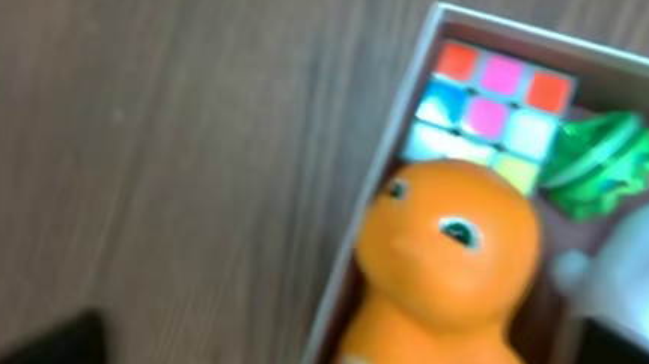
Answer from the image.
Question: Does the point at (310, 98) or the point at (438, 345) sit farther from the camera?
Answer: The point at (310, 98).

Question: Along the viewing direction, how far away is the point at (59, 196)? [millimeters]
Answer: 327 mm.

Question: Now find how far the point at (310, 98) is from the point at (621, 229). [millimeters]
Answer: 170 mm.

Question: What's the distance from my viewpoint to the point at (621, 229)? [millimeters]
Answer: 208 mm.

Question: Answer this for the image: the point at (312, 74) closer to the camera than the point at (380, 238)? True or false?
Answer: False.

Question: how far away is the point at (104, 191) from the camera in this shot
[millimeters]
Answer: 318 mm.

